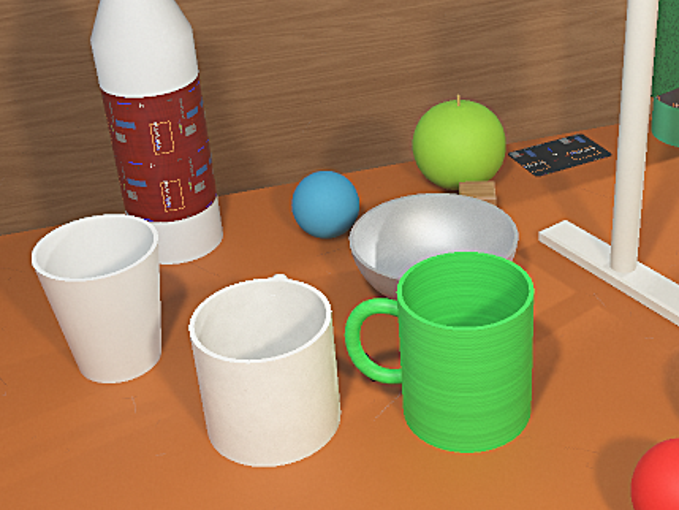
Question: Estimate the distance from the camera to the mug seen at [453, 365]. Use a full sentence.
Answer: From the viewpoint of this photo, the mug seen at [453, 365] is 62.6cm away.

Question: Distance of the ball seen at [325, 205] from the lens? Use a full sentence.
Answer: The camera sees the ball seen at [325, 205] at a depth of 85.2cm.

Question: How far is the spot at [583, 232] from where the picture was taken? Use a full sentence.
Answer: The camera is separated from the spot at [583, 232] by 84.5cm.

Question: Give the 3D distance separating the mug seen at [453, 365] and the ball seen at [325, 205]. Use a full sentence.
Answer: The segment joining the mug seen at [453, 365] and the ball seen at [325, 205] has a length of 26.2cm.

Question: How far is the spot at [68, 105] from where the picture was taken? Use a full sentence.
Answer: The camera is separated from the spot at [68, 105] by 124.6cm.

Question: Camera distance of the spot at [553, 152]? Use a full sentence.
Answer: From the lens, the spot at [553, 152] is about 98.8cm away.

